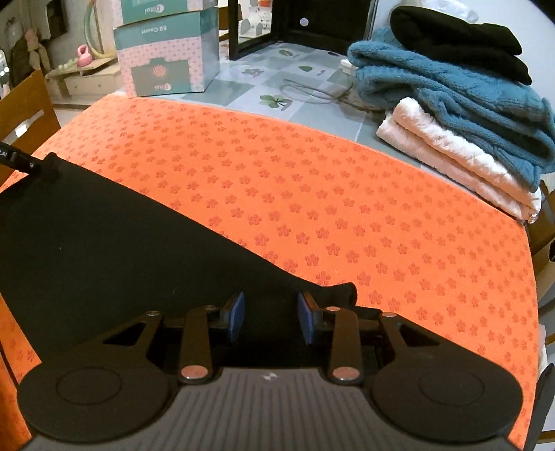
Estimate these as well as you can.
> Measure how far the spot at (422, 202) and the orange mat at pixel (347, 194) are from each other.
Approximately 9.5 cm
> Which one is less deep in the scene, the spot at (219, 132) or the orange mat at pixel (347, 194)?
The orange mat at pixel (347, 194)
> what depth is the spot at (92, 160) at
Approximately 28.1 cm
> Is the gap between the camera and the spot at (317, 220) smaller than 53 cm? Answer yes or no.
Yes
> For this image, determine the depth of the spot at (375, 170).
Approximately 28.3 cm
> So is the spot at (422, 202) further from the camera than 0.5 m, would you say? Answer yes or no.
No
